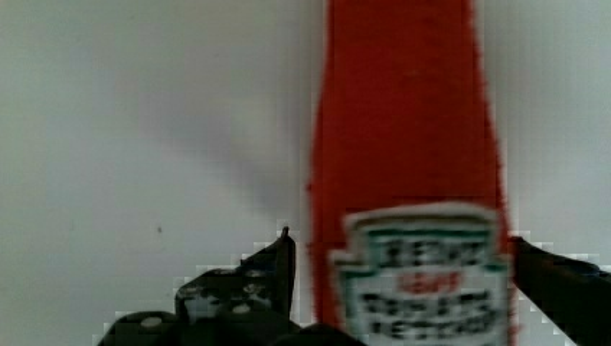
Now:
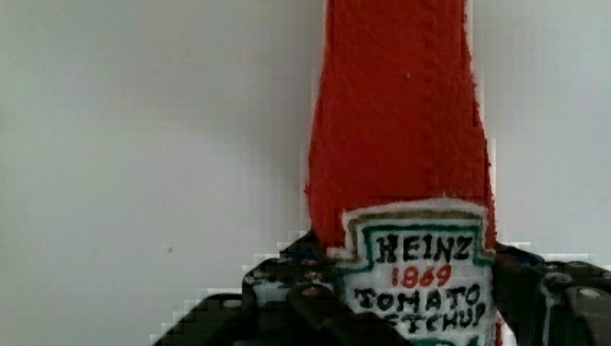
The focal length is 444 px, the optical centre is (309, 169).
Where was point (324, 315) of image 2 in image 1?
on the gripper
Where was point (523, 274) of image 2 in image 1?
on the gripper
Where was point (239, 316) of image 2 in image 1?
on the gripper
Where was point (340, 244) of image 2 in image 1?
moved
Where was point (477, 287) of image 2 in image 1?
moved
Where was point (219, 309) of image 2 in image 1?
on the gripper
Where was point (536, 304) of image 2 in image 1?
on the gripper
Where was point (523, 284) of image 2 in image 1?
on the gripper
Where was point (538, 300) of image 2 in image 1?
on the gripper
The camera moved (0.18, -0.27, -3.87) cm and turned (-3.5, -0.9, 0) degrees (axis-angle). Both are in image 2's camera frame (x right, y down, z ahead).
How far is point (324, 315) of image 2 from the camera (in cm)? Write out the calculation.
Match in image 1: it moves with the camera, so can't triangulate
Depth by eye ≈ 9.8 cm
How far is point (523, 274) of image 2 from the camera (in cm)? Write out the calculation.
Match in image 1: it moves with the camera, so can't triangulate
Depth by eye ≈ 13.0 cm
